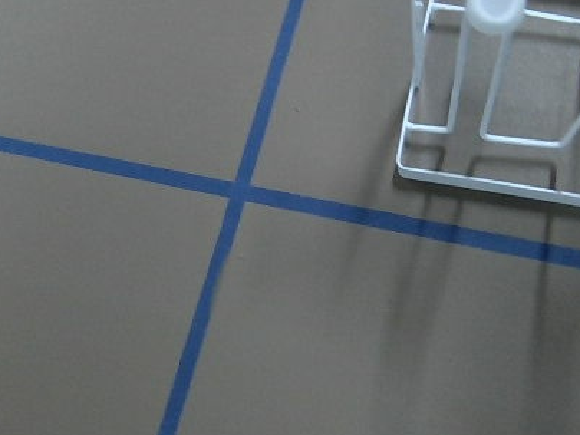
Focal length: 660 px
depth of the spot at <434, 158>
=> 36.9 cm.
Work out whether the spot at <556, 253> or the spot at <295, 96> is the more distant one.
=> The spot at <295, 96> is more distant.
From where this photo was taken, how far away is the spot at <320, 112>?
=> About 39.6 cm.
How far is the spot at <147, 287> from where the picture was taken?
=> Its depth is about 38.8 cm.
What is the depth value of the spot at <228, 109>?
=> I'd say 40.9 cm.
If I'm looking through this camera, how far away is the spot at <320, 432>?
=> The spot at <320, 432> sits about 34.7 cm away.
